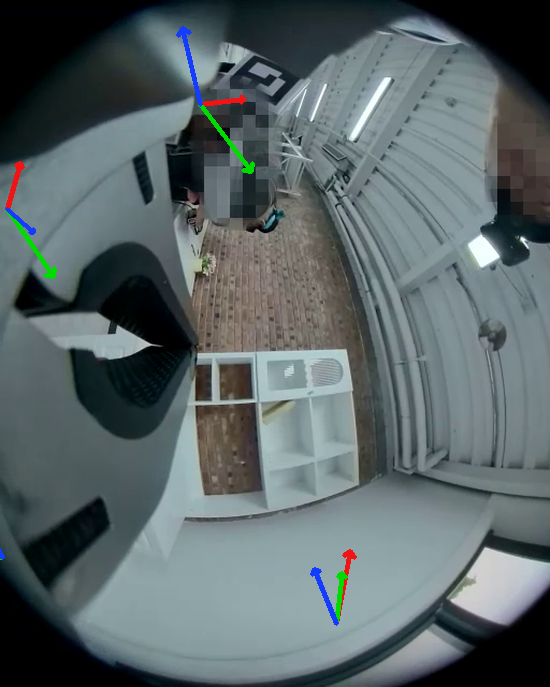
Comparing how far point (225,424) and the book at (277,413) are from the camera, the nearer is the book at (277,413).
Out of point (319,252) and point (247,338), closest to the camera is point (247,338).
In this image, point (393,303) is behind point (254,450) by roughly 0.17 meters.
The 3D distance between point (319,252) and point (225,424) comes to 2.03 meters.
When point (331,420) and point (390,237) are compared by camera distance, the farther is point (390,237).
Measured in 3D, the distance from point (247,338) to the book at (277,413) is 0.64 meters.
